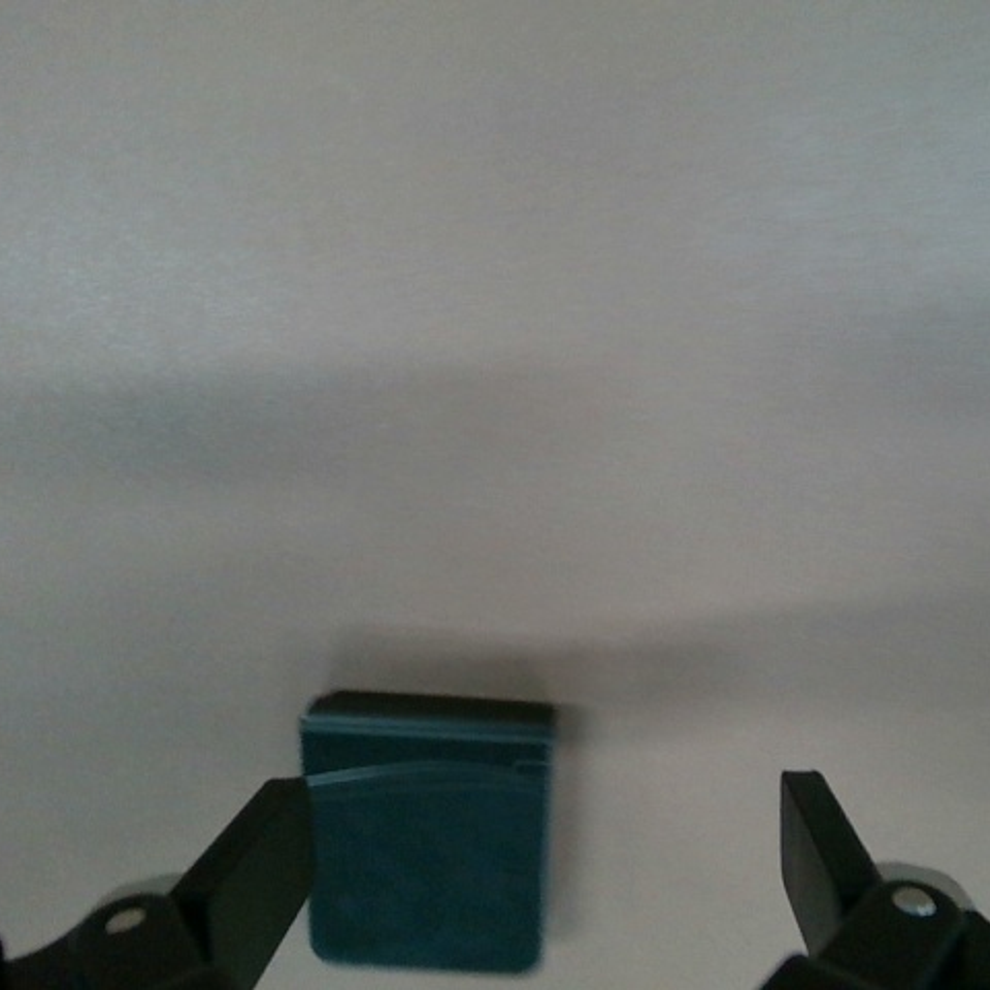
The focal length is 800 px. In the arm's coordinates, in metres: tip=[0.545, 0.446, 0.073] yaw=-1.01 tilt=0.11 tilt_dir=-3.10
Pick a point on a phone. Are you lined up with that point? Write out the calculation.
Phone: at (430, 856)
Spot straight below the gripper: (572, 656)
Gap right in the image ≈ -0.041 m
Gap up in the image ≈ -0.054 m
Image right, in the arm's axes = (cos(yaw), sin(yaw)) = (cos(-1.01), sin(-1.01)) = (0.532, -0.847)
Image up, in the arm's axes = (-sin(yaw), cos(yaw)) = (0.847, 0.532)
Move = gap right · image right + gap up · image up = -0.041 · (0.532, -0.847) + (-0.054) · (0.847, 0.532) = (-0.068, 0.006) m
Target = tip + move = (0.545, 0.446) + (-0.068, 0.006) = (0.477, 0.452) m
Distance to move = √((-0.068)² + 0.006²) = 0.068 m
Lined up (within 0.02 m)? 0.068 ≥ 0.02, so no
